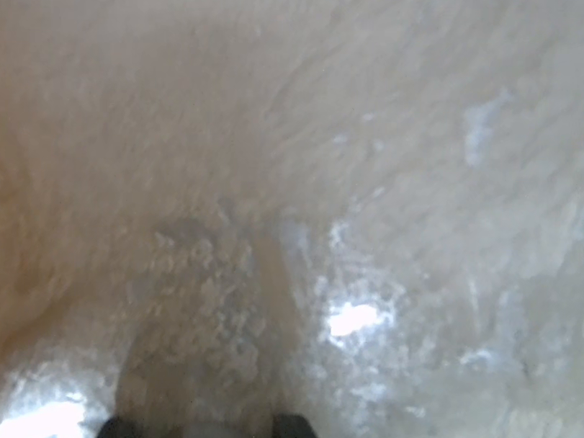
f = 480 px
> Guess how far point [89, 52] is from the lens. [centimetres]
7.6 cm
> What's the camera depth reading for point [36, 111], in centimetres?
7.7 cm
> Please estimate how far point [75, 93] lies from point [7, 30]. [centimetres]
1.5 cm
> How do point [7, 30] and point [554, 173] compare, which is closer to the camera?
point [7, 30]
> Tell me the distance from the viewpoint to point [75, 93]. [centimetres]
7.7 cm
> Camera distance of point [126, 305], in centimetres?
9.1 cm
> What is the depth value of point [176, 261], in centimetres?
9.0 cm
